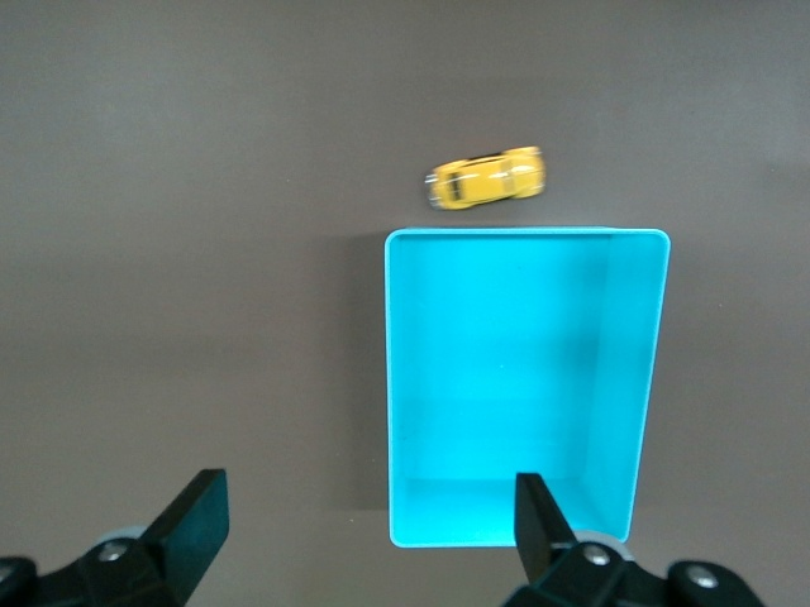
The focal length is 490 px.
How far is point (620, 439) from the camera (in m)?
0.491
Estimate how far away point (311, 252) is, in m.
0.512
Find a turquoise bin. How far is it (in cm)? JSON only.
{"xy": [522, 329], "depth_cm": 53.3}
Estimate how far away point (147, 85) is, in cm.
47.2
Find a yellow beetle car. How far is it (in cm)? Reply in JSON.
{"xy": [510, 173], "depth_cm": 48.3}
